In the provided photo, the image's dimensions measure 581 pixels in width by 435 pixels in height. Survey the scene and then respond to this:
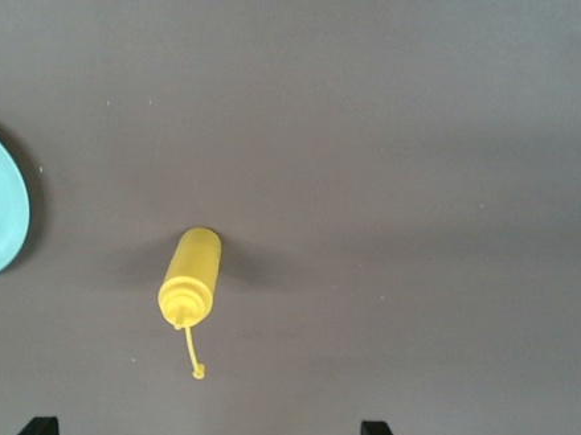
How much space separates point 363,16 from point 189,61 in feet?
0.561

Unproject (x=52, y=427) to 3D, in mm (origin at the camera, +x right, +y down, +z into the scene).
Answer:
(-68, 60, 138)

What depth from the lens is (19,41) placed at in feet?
1.603

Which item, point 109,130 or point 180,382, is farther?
point 180,382

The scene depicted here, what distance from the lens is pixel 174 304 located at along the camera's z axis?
0.432 metres

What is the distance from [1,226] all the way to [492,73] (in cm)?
53.8

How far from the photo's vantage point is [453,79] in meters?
0.525

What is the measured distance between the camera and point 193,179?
0.543 metres

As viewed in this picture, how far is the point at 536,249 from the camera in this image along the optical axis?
23.24 inches

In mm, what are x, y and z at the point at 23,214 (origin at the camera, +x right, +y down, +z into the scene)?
(-287, -3, 526)

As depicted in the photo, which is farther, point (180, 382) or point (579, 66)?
point (180, 382)

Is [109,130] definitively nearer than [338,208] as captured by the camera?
Yes

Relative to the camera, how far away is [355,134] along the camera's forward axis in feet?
1.761

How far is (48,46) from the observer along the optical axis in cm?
49.2

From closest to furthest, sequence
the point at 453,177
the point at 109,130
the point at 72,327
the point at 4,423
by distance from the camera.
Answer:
the point at 109,130 < the point at 453,177 < the point at 72,327 < the point at 4,423

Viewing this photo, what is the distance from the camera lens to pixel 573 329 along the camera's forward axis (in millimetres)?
629

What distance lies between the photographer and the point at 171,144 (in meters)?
0.530

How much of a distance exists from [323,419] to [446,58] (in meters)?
0.454

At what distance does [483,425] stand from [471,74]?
44.3cm

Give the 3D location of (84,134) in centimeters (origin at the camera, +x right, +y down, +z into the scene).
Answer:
(-21.5, -8.7, 52.2)

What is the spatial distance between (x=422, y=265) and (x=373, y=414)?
0.217 meters

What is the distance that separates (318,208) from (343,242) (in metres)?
0.050

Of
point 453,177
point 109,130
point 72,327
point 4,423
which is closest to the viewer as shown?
point 109,130
